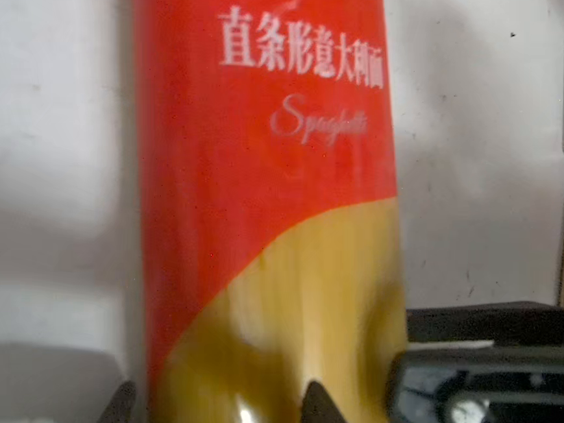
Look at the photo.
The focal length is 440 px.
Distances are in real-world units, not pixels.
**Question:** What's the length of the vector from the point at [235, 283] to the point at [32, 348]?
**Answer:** ~1.6 inches

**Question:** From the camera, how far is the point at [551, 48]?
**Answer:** ~16.4 inches

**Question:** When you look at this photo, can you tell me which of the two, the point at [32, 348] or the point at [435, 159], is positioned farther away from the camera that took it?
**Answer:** the point at [435, 159]

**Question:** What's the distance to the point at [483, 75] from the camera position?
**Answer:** ~10.9 inches

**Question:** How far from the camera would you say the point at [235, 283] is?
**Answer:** ~3.6 inches

